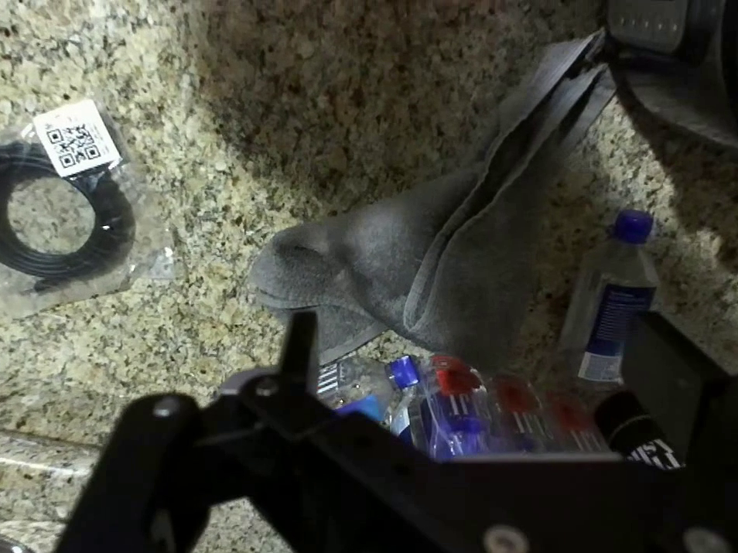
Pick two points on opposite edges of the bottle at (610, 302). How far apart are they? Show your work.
Actual size ≈ 17.9 cm
Edge pixels: (583, 387), (640, 211)
Size in the image = sqrt((640 - 583)^2 + (387 - 211)^2) = 185 px
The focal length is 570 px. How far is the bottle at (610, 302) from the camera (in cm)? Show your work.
Distance from the camera = focal length * actual size / size in the image = 570 * 17.9 / 185 = 55.2 cm
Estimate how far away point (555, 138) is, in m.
0.486
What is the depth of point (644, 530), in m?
0.081
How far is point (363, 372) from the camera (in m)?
0.579
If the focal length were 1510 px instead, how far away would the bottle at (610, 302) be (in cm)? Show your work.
Distance from the camera = focal length * actual size / size in the image = 1510 * 17.9 / 185 = 146.1 cm
